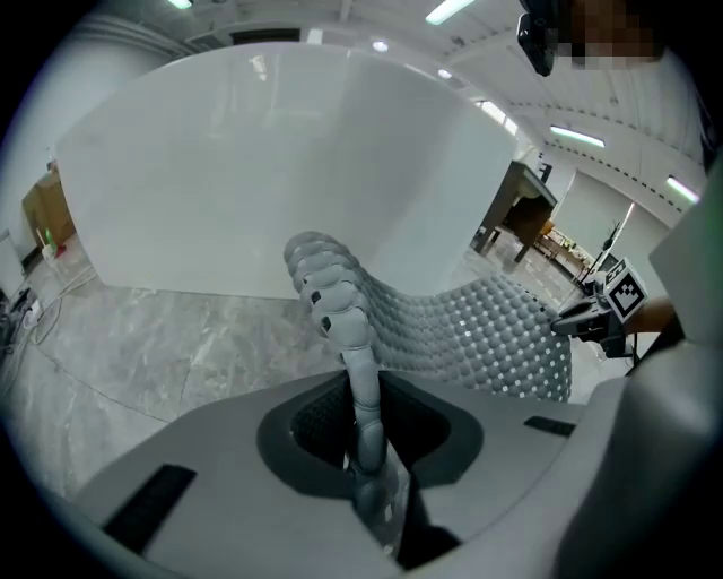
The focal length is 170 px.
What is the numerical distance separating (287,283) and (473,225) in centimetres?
54.9

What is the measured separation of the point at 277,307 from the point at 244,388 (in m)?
0.22

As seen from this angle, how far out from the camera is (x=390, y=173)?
0.30m

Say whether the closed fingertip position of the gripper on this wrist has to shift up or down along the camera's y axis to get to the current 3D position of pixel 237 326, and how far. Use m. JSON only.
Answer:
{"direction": "down", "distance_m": 0.039}

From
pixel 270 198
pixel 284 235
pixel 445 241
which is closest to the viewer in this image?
pixel 270 198

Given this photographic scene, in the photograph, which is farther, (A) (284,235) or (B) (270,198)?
(A) (284,235)

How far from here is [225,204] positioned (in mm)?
267

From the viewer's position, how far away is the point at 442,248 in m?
0.46

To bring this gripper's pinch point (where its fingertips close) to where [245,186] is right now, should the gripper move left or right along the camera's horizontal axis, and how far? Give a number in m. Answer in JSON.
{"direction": "left", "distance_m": 0.234}

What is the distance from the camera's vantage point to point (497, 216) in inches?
39.94

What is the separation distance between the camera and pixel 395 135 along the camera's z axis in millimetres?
254

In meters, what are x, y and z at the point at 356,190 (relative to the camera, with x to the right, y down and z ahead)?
(-0.017, -0.195, 0.315)

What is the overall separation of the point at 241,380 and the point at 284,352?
10.7 cm

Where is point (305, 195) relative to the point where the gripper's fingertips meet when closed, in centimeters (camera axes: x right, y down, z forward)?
(-12.4, -23.5, 19.1)

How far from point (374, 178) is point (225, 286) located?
46.0cm

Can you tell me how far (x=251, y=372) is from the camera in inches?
11.31

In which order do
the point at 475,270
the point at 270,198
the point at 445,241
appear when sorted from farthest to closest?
the point at 475,270 → the point at 445,241 → the point at 270,198

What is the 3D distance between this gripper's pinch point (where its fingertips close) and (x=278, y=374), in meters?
0.29

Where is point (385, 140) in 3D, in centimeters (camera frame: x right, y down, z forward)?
(3.9, -27.3, 25.9)

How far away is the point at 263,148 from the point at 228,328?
0.39 m

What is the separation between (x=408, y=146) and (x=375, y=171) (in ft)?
0.27

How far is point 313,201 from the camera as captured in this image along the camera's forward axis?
1.028 feet

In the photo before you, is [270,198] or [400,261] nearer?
[270,198]

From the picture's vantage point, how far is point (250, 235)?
0.33 metres

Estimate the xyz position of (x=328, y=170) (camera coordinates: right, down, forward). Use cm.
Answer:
(-6.8, -21.9, 27.8)

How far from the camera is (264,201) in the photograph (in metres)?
0.29
